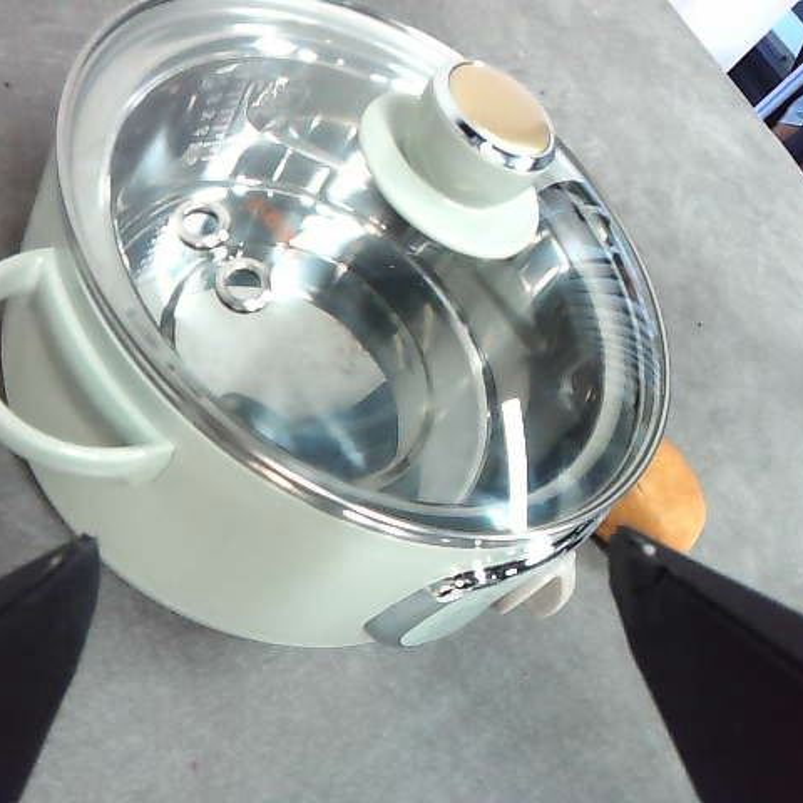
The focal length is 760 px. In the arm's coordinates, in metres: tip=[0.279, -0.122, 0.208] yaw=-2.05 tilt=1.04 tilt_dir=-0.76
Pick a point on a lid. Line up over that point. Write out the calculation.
Lid: pixel (440, 393)
Spot straight below the gripper: (129, 762)
Offset right in the image: about 0.118 m
Offset up in the image: about 0.172 m
Image right, in the arm's axes = (cos(yaw), sin(yaw)) = (cos(-2.05), sin(-2.05)) = (-0.461, -0.887)
Image up, in the arm's axes = (-sin(yaw), cos(yaw)) = (0.887, -0.461)
Move = offset right * image right + offset up * image up = 0.118 * (-0.461, -0.887) + 0.172 * (0.887, -0.461) = (0.098, -0.184) m
New position = tip + move = (0.279, -0.122) + (0.098, -0.184) = (0.377, -0.306) m
Length of the move = sqrt(0.098^2 + (-0.184)^2) = 0.208 m
Already lined up (within 0.02 m)? 0.208 >= 0.02, so no
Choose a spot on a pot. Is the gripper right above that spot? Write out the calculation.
Pot: pixel (333, 352)
Spot straight below the gripper: (129, 762)
Offset right in the image: about 0.067 m
Offset up in the image: about 0.195 m
Image right, in the arm's axes = (cos(yaw), sin(yaw)) = (cos(-2.05), sin(-2.05)) = (-0.461, -0.887)
Image up, in the arm's axes = (-sin(yaw), cos(yaw)) = (0.887, -0.461)
Move = offset right * image right + offset up * image up = 0.067 * (-0.461, -0.887) + 0.195 * (0.887, -0.461) = (0.142, -0.149) m
New position = tip + move = (0.279, -0.122) + (0.142, -0.149) = (0.421, -0.271) m
Length of the move = sqrt(0.142^2 + (-0.149)^2) = 0.206 m
Lined up (within 0.02 m)? 0.206 >= 0.02, so no
